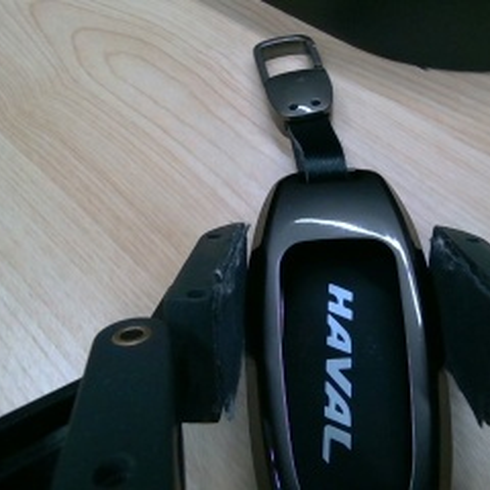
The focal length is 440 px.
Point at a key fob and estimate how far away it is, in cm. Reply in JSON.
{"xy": [341, 362], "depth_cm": 8.1}
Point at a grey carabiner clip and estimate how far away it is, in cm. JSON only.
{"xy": [301, 86], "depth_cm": 12.9}
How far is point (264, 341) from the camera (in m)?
0.08
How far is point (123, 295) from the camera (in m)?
0.12
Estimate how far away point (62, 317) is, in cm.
11.4
